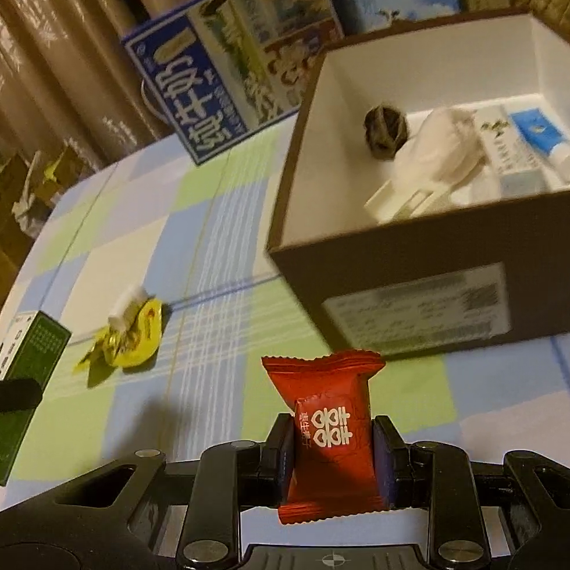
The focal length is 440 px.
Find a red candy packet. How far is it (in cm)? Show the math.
Position in the image: (326, 392)
Edge pixels: (323, 357), (339, 515)
Apparent size = √((339 - 323)² + (515 - 357)²) = 159 px
True size ≈ 5.2 cm
Depth = focal length × true size / apparent size = 440 × 5.2 / 159 = 14.4 cm
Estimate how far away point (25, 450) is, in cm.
37.1
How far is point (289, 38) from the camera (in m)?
0.507
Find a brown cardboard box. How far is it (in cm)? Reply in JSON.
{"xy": [513, 269], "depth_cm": 21.7}
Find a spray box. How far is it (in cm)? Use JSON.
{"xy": [35, 342], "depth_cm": 23.3}
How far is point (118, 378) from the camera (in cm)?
38.5
